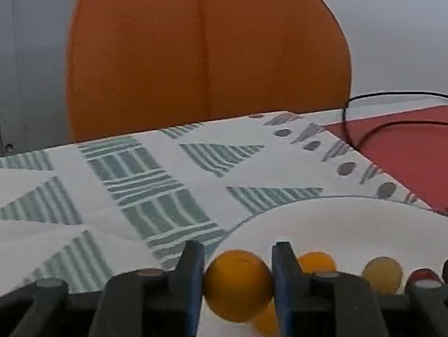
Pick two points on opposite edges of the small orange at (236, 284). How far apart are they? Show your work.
True span ≈ 2.1 cm
Edges: (209, 306), (264, 264)
Apparent span = √((264 - 209)² + (306 - 264)²) = 69 px
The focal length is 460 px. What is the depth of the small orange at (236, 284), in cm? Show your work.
Depth = focal length × true span / apparent span = 460 × 2.1 / 69 = 14.0 cm
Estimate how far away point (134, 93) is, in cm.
62.5
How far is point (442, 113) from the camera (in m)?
0.577
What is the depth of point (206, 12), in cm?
71.9
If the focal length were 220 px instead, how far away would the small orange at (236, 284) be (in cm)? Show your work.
Depth = focal length × true span / apparent span = 220 × 2.1 / 69 = 6.7 cm
